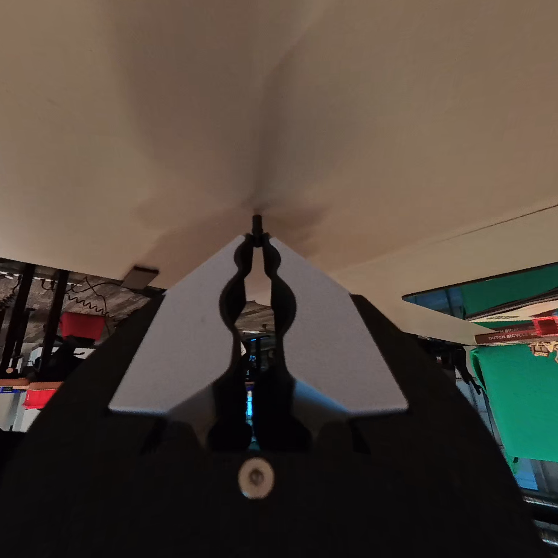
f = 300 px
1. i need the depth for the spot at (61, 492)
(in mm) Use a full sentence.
From the lens, the spot at (61, 492) is about 50mm away.
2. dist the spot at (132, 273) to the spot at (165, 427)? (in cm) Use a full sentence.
The straight-line distance between the spot at (132, 273) and the spot at (165, 427) is 18.6cm.
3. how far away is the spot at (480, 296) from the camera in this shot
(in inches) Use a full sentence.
The camera sees the spot at (480, 296) at a depth of 13.5in.
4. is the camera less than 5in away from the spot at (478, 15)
yes
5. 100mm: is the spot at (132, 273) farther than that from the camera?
yes
